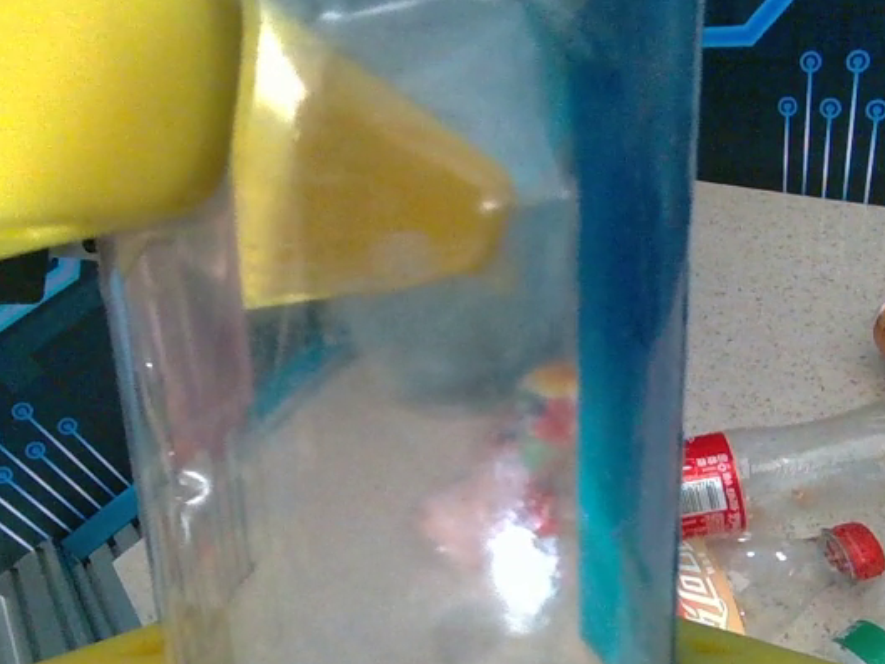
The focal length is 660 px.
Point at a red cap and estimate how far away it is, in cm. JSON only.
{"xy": [852, 547], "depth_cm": 34.1}
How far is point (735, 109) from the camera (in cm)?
62.2
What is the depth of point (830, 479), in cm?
37.3
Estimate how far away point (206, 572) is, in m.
0.061
